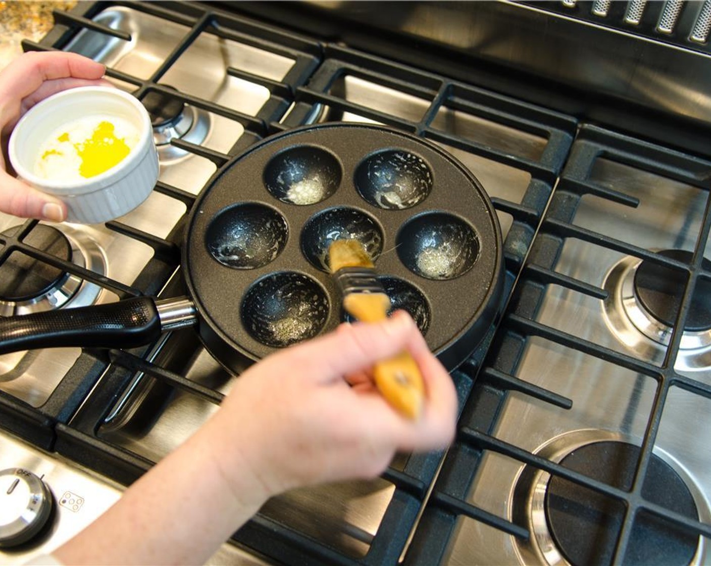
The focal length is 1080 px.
- Quick one: the pastry brush at (375, 310) or the spot at (414, 398), which is farther out from the camera? Reply in plain English.
- The pastry brush at (375, 310) is further.
- Tell me how far into the scene the burner cap at (163, 108) sits, measured from the camera. Reply in plain English.
- Around 86.0 cm.
- How far away does the white ceramic ramekin at (100, 186) sit from the point where this was shot? Reply in plain English.
- The depth is 69.4 cm.
- Let me know the depth of the spot at (609, 318). Reply in plain English.
- 77.8 cm.
- Depth estimate for the spot at (324, 159), please. Reply in plain English.
- Around 79.4 cm.
